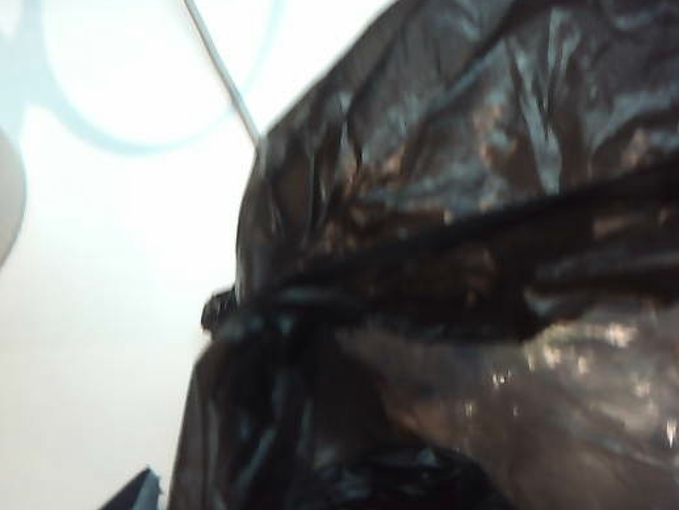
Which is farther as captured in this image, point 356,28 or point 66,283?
point 356,28

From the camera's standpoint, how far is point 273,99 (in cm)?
43.4

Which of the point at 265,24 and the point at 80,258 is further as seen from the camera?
the point at 265,24

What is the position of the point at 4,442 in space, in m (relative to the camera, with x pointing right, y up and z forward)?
(-0.196, -0.110, 0.359)

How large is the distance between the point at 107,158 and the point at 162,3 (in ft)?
0.461

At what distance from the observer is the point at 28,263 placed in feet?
1.318

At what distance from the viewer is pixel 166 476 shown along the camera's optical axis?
343 millimetres

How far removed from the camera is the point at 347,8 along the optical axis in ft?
1.508

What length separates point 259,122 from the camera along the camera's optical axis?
42.7 centimetres

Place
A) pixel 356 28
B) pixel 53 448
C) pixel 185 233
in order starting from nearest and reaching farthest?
pixel 53 448 < pixel 185 233 < pixel 356 28

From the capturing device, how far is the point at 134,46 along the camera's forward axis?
1.519ft

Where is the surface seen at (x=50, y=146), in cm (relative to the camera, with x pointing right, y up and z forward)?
(-20.5, 7.7, 43.5)

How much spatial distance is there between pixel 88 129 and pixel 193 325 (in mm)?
172

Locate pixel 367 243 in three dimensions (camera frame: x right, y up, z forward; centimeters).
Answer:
(1.2, 0.5, 26.2)

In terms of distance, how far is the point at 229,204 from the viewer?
405mm

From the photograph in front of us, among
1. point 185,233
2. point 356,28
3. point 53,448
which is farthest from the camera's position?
point 356,28

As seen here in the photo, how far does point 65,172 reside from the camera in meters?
0.426

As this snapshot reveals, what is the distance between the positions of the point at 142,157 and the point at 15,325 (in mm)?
136

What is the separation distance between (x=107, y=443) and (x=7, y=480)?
0.059 m

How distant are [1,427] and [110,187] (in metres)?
0.164

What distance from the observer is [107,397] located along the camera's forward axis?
1.194ft

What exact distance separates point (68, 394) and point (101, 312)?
0.172 feet
